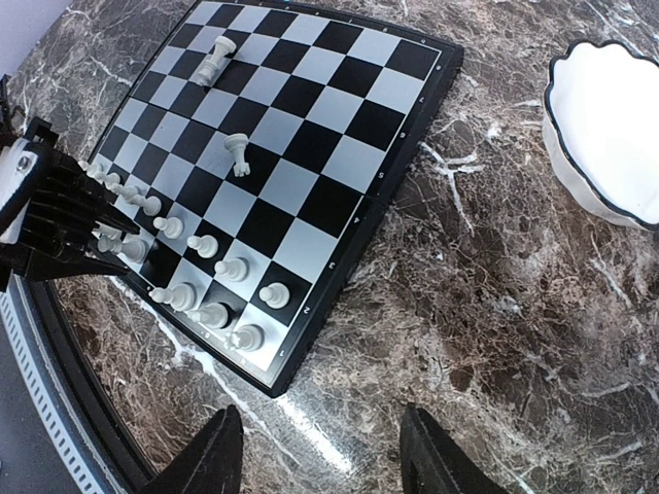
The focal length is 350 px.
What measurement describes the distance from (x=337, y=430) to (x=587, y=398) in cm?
17.3

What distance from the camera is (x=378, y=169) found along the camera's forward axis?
22.0 centimetres

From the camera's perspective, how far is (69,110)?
0.347m

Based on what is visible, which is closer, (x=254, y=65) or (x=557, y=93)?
(x=557, y=93)

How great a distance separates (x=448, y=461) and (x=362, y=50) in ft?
0.857

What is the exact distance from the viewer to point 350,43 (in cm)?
24.1

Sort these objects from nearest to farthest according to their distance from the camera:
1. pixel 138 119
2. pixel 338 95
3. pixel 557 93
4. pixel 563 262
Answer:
1. pixel 557 93
2. pixel 563 262
3. pixel 338 95
4. pixel 138 119

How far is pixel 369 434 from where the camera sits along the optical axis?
0.207m

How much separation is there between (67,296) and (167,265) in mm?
154

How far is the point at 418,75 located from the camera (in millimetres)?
224

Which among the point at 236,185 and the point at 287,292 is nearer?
the point at 287,292

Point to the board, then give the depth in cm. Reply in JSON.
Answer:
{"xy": [309, 113], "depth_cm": 23.8}

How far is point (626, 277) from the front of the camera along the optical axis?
18.0 centimetres

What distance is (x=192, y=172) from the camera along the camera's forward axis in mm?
253

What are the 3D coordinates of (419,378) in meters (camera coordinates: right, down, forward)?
(0.063, 0.082, 0.207)

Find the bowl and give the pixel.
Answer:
(618, 124)

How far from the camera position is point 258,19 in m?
0.270

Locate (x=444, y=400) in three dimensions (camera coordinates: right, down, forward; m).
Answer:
(0.079, 0.097, 0.200)

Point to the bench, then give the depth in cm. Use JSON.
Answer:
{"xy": [494, 310], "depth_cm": 20.2}

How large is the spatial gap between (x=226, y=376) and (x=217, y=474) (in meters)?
0.169
